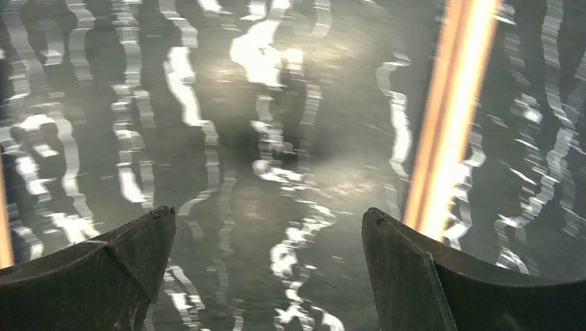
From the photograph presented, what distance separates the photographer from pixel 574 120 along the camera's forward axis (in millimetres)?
242

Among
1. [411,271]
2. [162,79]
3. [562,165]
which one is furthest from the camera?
[562,165]

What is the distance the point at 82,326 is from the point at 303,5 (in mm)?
207

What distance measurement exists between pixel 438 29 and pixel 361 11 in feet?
0.171

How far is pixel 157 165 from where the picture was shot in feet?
0.779

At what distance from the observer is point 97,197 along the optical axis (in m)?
0.241

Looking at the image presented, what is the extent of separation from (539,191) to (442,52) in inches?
5.15

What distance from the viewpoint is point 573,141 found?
245 mm

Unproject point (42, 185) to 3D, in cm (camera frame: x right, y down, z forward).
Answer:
(-18.4, 1.5, 23.7)

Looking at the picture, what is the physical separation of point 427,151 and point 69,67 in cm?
25.3

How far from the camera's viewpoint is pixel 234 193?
24.5 centimetres

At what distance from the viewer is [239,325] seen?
27.2 cm

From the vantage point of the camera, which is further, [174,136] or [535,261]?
[535,261]

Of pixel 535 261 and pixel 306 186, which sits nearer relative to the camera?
pixel 306 186

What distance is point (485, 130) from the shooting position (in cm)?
24.1

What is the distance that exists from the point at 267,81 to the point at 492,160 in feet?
0.564

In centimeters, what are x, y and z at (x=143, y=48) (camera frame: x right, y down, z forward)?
(-9.9, -7.7, 21.9)

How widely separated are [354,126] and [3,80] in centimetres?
24.1

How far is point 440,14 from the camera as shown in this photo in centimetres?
22.1

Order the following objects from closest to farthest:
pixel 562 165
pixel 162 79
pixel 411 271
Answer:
pixel 411 271 < pixel 162 79 < pixel 562 165

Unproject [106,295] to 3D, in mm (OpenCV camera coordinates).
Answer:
(-51, 36, 89)

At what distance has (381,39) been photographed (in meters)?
0.224

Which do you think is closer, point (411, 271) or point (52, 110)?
point (411, 271)
